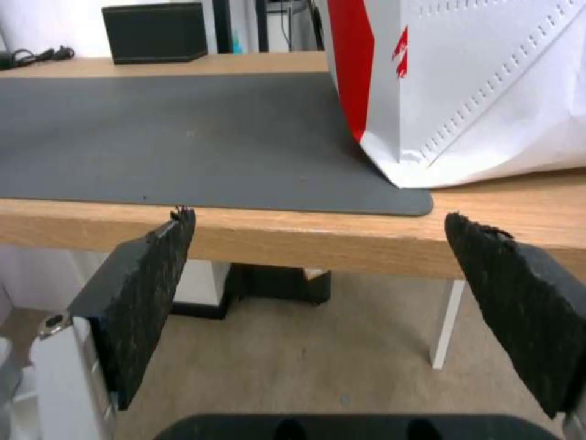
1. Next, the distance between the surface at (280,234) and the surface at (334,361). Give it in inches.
about 37.7in
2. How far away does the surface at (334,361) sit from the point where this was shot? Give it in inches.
about 41.8in
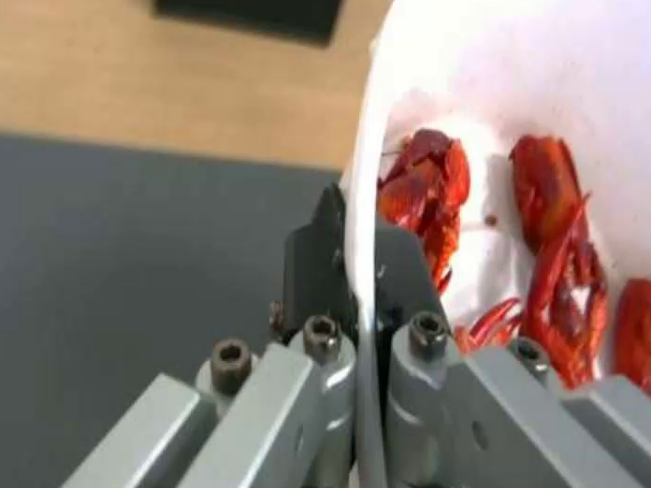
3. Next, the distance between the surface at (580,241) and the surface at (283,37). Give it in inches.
about 15.3in
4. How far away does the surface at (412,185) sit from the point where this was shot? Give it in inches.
about 7.8in
